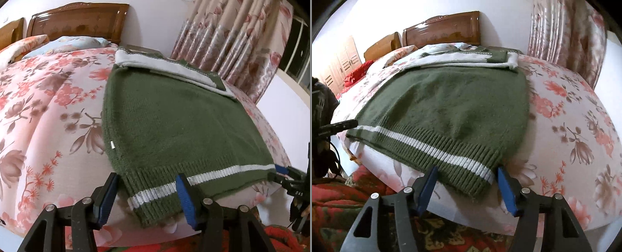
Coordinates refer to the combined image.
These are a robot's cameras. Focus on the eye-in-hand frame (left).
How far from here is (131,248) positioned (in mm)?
76

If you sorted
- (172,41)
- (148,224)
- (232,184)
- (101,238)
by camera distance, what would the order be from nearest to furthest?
(101,238) → (148,224) → (232,184) → (172,41)

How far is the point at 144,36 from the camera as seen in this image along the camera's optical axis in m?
1.48

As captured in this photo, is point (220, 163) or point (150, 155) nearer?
point (150, 155)

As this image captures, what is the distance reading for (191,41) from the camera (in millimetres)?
1132

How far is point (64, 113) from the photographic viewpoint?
154 millimetres

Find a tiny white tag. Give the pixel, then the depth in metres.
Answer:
(112, 144), 0.138 metres

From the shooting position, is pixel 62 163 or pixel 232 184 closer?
pixel 62 163

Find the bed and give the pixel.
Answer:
[33, 119]

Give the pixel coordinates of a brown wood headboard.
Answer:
(80, 21)

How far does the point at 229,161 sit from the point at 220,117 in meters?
0.12

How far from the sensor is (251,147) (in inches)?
8.96

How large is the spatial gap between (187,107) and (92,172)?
0.643 feet

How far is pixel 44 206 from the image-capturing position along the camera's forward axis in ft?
0.23

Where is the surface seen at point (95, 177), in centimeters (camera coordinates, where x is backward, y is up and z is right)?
(-11.4, -5.0, -6.0)

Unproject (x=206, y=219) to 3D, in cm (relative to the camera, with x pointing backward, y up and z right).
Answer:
(-5.6, -5.2, 3.0)

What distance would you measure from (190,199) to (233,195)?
0.13m

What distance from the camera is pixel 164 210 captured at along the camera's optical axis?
106 millimetres

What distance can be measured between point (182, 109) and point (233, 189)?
0.16 metres

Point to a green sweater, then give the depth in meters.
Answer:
(171, 119), 0.202 meters

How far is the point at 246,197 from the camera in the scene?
5.87 inches
